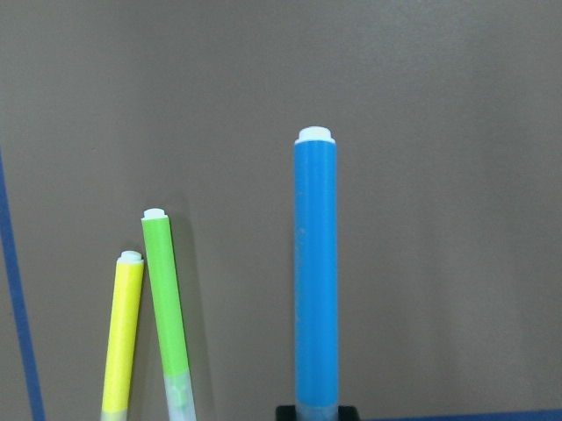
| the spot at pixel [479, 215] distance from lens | 0.20 m |
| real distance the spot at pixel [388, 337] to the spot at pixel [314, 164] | 0.12 m |
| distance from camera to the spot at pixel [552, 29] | 0.20 m |
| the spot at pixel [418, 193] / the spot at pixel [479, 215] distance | 0.03 m |
